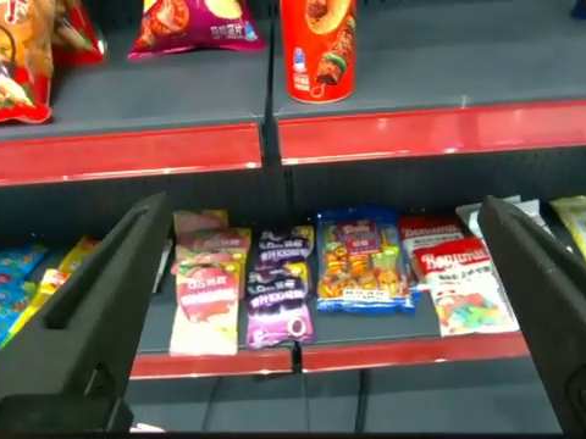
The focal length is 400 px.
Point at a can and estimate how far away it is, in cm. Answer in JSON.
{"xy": [318, 20], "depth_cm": 32.0}
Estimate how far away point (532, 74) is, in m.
0.371
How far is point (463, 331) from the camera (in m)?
0.632
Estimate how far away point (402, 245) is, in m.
0.748
